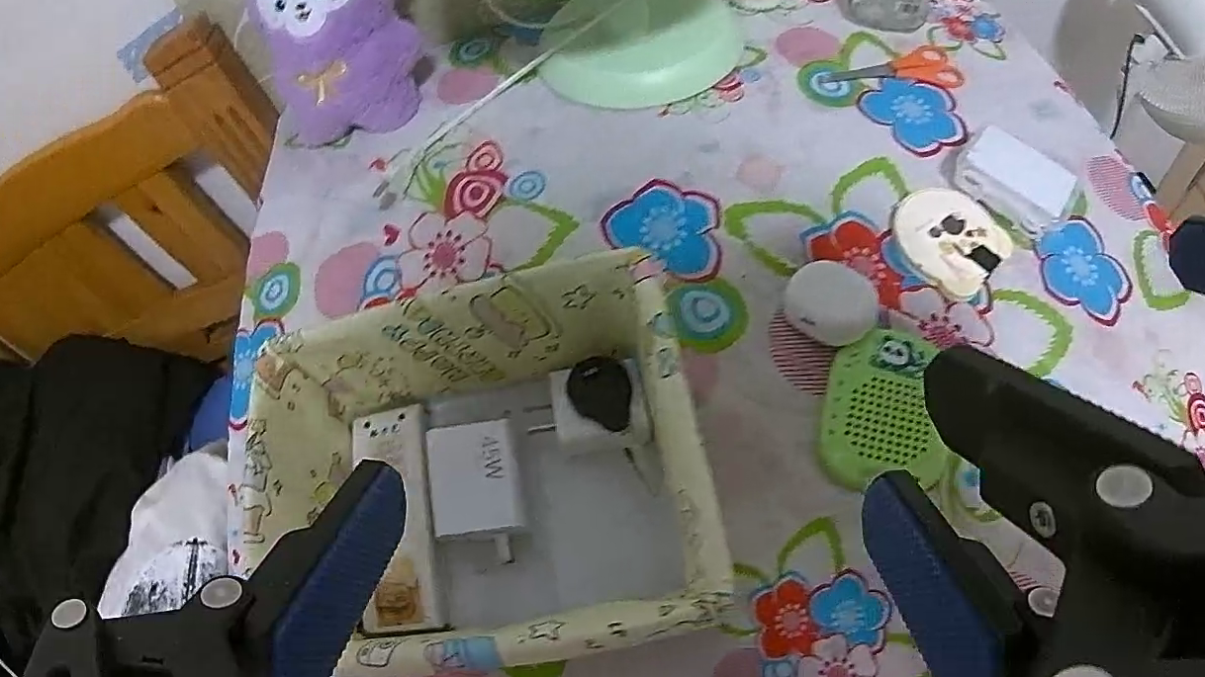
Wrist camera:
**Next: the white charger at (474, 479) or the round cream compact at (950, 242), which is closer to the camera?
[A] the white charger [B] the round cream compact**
A

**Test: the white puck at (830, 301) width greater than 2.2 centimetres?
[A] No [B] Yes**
B

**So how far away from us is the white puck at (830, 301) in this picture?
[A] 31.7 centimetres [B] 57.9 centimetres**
A

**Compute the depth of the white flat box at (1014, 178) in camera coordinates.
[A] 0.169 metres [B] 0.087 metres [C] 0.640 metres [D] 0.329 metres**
D

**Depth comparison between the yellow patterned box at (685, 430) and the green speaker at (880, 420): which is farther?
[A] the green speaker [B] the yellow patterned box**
A

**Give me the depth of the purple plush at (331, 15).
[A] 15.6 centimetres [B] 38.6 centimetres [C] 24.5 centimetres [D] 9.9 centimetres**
B

